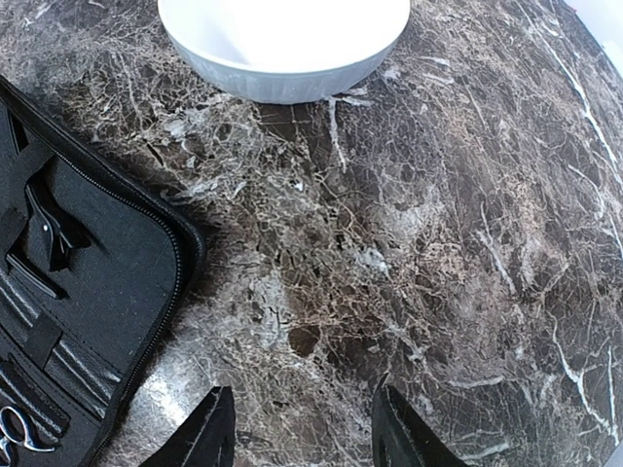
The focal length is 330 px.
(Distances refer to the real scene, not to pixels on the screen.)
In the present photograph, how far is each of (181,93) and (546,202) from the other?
0.25 metres

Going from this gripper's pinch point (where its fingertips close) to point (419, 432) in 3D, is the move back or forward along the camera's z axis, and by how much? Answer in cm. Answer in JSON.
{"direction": "back", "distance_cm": 2.8}

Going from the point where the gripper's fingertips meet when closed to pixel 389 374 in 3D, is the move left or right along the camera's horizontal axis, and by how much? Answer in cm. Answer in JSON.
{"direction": "right", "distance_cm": 4.6}

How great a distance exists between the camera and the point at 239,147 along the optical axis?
0.17 metres

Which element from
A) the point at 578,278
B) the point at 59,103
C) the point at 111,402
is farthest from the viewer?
the point at 578,278

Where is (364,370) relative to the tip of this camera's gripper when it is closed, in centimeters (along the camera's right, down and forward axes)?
(3.2, 1.9, 6.9)

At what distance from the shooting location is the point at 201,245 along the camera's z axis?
146 millimetres

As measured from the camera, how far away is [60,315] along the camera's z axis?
0.462ft

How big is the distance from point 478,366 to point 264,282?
136 millimetres

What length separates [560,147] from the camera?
0.20m

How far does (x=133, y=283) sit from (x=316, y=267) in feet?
0.30

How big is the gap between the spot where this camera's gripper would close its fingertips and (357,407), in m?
0.08

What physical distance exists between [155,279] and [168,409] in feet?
0.23

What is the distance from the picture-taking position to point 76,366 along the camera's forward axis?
5.49 inches

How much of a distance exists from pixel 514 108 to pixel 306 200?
0.18m

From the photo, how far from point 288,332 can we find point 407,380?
71mm

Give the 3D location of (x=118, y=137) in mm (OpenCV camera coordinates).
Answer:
(-107, -56, 168)

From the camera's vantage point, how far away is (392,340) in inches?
6.58

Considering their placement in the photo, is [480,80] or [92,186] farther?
[480,80]

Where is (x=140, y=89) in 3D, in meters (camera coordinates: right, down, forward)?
(-0.098, -0.088, 0.174)

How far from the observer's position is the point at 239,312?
16.1 cm

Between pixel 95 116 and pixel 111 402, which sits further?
pixel 95 116

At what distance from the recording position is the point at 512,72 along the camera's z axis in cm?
20.9

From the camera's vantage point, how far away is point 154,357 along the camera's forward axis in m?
0.15

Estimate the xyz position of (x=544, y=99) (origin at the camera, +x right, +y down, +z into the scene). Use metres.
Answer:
(0.200, -0.111, 0.209)

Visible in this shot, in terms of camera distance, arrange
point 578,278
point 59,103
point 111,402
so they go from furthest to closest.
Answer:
point 578,278 > point 59,103 > point 111,402
